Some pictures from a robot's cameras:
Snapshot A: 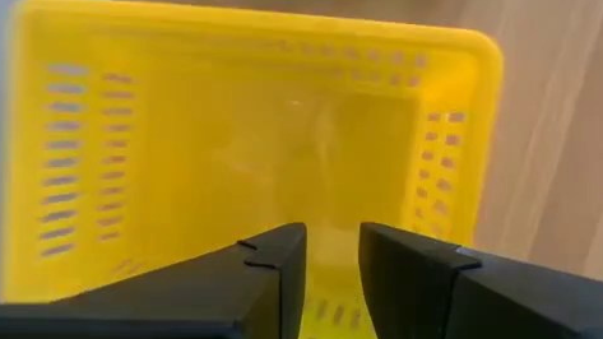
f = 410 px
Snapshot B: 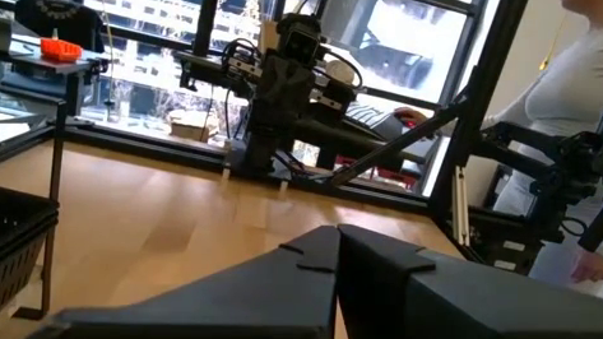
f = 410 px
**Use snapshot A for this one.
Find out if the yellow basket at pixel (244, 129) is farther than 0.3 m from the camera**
nope

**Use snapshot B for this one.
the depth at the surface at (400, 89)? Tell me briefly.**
It's 2.863 m away.

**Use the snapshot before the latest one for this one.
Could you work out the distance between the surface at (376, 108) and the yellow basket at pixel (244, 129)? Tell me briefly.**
That's roughly 0.068 m.

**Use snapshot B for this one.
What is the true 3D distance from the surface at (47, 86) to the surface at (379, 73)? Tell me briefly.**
approx 2.104 m

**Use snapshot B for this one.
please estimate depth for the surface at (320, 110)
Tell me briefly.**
I'd estimate 1.013 m.

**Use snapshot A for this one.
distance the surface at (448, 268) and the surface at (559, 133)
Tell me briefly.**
That's roughly 0.171 m.

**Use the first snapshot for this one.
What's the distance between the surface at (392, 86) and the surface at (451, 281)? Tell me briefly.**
Straight line: 0.145 m.

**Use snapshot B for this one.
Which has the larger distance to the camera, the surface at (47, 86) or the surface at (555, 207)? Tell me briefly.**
Farther: the surface at (47, 86)

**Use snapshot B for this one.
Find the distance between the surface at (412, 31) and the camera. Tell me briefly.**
2.765 m, roughly.

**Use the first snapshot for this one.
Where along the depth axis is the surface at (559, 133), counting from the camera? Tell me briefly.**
It's 0.198 m away.

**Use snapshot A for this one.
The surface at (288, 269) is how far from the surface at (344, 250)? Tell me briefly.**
Roughly 0.143 m in a straight line.

